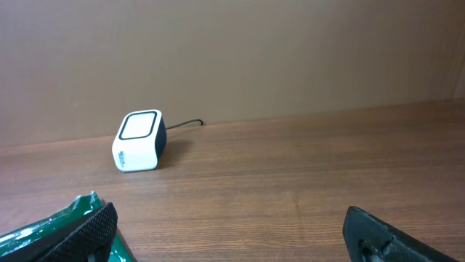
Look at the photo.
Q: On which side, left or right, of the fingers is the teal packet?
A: From what I can see, left.
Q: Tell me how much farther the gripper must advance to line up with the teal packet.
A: 0.161m along the approach axis.
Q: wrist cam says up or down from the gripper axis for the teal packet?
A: That's a move down.
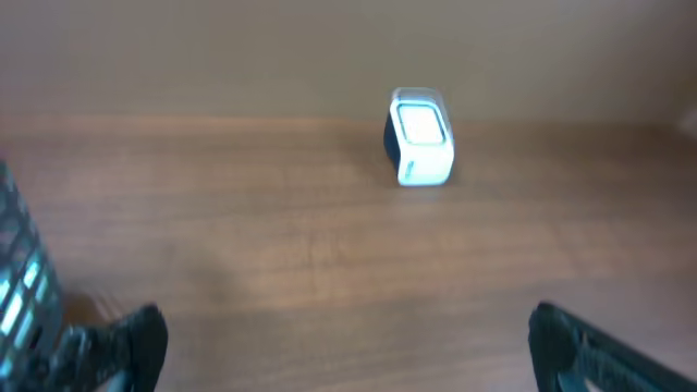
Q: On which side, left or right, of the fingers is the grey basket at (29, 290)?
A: From what I can see, left.
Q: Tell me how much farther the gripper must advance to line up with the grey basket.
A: 0.132m along the approach axis.
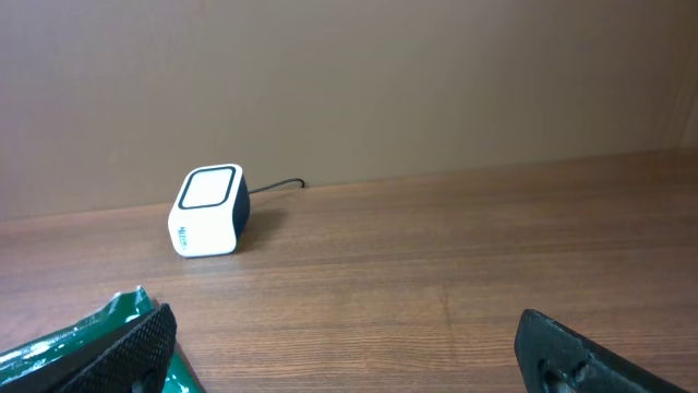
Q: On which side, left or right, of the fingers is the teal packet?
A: From what I can see, left.
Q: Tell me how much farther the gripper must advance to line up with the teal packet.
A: 0.168m along the approach axis.
